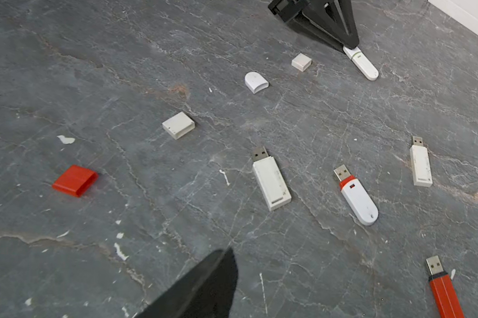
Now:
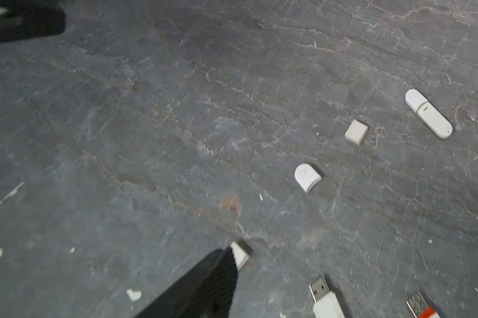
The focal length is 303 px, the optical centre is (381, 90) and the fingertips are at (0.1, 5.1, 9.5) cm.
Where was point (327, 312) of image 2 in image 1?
[266, 168]
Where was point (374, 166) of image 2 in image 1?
[314, 87]
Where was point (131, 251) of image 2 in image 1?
[68, 107]
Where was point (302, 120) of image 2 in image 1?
[254, 47]
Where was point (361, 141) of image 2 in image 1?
[304, 70]
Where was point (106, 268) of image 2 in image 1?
[36, 115]
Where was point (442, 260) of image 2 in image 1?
[363, 152]
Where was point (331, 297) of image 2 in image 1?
[270, 159]
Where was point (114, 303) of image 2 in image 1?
[41, 143]
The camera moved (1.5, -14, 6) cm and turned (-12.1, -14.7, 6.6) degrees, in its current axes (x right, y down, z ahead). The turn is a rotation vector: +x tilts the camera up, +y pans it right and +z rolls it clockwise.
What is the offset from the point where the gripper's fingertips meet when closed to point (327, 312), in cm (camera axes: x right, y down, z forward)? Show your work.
Same point in image 1: (266, 168)
Lens distortion: small
Corrected for the turn = (266, 168) rotated by (12.1, 14.7, -6.6) degrees = (356, 107)
Parallax in y = 107 - 312 = -205 px
Pixels from centre = 107 - 90 = 17 px
Depth = (focal length * move down - pixels from centre * move ahead) / parallax = (303 * (-14) - 17 * 6) / (-205) = (-4242 - 102) / (-205) = -4344 / (-205) = 21.2 cm
Right of the camera ≈ -3.7 cm
Down from the camera ≈ 14.5 cm
Offset = (right, down, depth) - fingertips = (-3.7, 14.5, 21.2) - (0.1, 5.1, 9.5) = (-3.8, 9.4, 11.7) cm
Between the fingers? no
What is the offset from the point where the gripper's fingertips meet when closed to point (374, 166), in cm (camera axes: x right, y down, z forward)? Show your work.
Same point in image 1: (314, 87)
Lens distortion: small
Corrected for the turn = (314, 87) rotated by (12.1, 14.7, -6.6) degrees = (389, 26)
Parallax in y = 26 - 166 = -140 px
Pixels from centre = 26 - 90 = -64 px
Depth = (focal length * move down - pixels from centre * move ahead) / parallax = (303 * (-14) - (-64) * 6) / (-140) = (-4242 - (-384)) / (-140) = -3858 / (-140) = 27.6 cm
Right of the camera ≈ -0.6 cm
Down from the camera ≈ 6.4 cm
Offset = (right, down, depth) - fingertips = (-0.6, 6.4, 27.6) - (0.1, 5.1, 9.5) = (-0.7, 1.3, 18.1) cm
Between the fingers? no
